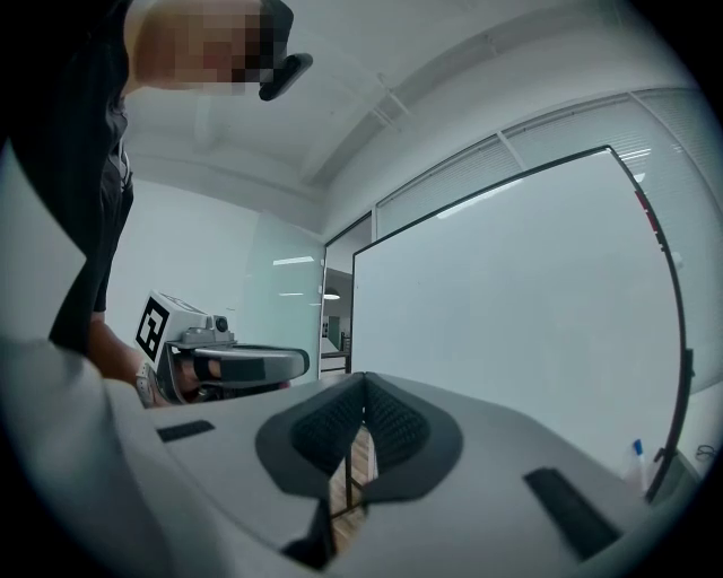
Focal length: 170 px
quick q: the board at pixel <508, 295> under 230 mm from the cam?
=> no
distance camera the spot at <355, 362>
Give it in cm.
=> 83.2 cm
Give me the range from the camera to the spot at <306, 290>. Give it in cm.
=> 187.4 cm
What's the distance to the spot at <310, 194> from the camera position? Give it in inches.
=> 95.3 in
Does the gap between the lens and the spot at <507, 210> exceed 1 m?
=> no
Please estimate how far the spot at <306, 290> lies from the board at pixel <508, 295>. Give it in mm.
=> 1815 mm
